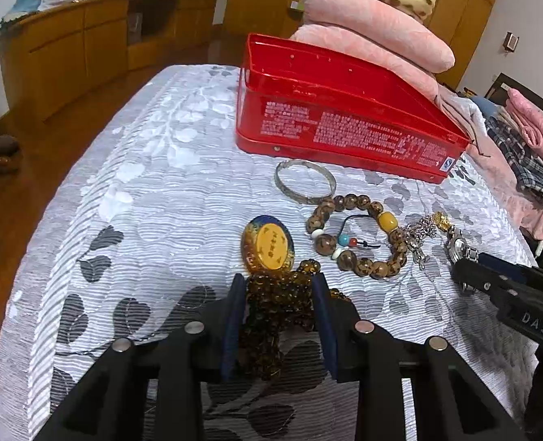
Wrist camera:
distant one of the spot at pixel 184,317, the spot at pixel 278,150 - the spot at pixel 278,150
the spot at pixel 132,265 depth value - 11.7 cm
3D distance between the spot at pixel 132,265 and the spot at pixel 72,258 - 4.1 cm
the spot at pixel 258,416 distance from lens - 8.4 cm
Euclidean distance the spot at pixel 151,58 to the spot at pixel 278,150 - 188.9 cm
the spot at pixel 442,228 distance to camera - 19.4 cm
range to the spot at pixel 151,58 - 140.3 cm
